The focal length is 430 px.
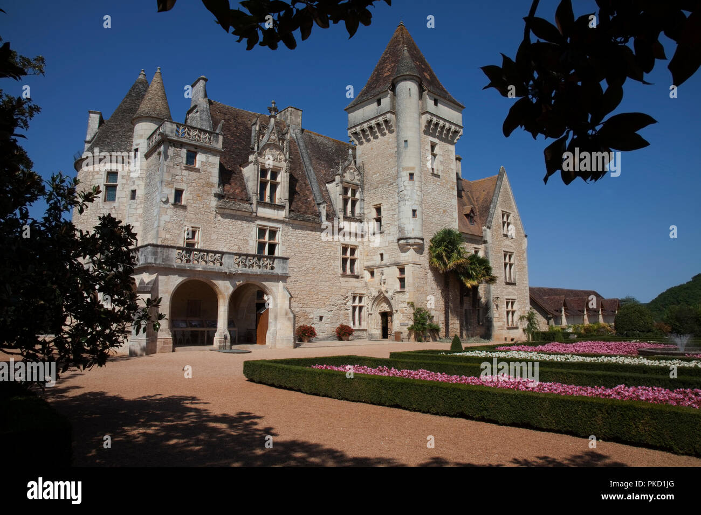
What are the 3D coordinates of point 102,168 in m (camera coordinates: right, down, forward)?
(-12.26, -4.38, 21.28)

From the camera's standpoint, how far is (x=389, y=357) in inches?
573

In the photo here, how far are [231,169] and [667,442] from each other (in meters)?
21.3

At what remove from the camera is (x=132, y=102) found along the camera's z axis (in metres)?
23.5

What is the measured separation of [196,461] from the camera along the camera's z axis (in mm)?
4941

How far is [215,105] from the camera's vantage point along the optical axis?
82.2ft

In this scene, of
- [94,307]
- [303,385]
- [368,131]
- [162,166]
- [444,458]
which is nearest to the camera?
[444,458]

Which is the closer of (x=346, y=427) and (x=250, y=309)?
(x=346, y=427)

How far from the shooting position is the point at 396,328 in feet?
81.7

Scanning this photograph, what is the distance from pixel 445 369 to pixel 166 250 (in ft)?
38.6

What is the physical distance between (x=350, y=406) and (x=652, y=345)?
53.9 feet

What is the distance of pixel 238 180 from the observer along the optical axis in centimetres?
2269

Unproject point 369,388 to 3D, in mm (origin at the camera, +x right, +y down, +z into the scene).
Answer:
(387, 2645, 8719)

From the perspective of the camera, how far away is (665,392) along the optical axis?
24.3 feet

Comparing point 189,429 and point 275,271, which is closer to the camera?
point 189,429

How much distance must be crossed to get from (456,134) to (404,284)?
11.1 m

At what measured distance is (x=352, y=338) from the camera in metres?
25.5

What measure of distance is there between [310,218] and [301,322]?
5.87 meters

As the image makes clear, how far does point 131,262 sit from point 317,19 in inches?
226

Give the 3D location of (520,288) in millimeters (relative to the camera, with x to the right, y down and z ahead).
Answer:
(12729, 2320, 32250)

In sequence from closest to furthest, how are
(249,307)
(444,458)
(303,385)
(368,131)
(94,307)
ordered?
(444,458) → (94,307) → (303,385) → (249,307) → (368,131)

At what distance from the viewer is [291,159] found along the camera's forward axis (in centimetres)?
2659

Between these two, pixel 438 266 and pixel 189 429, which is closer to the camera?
pixel 189 429
